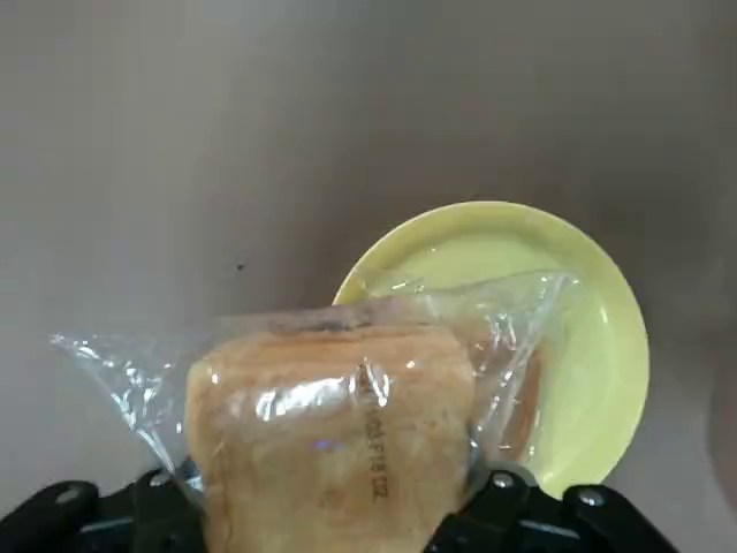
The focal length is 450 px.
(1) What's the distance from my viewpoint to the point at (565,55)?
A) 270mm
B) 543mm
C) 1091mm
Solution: A) 270mm
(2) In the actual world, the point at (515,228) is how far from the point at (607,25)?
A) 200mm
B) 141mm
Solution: B) 141mm
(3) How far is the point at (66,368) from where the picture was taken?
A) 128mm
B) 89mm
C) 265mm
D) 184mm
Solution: C) 265mm
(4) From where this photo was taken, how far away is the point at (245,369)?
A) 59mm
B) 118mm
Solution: B) 118mm
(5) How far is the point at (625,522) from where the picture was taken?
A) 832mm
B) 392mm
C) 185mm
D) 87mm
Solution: D) 87mm
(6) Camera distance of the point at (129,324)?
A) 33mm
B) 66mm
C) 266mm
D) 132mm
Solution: C) 266mm
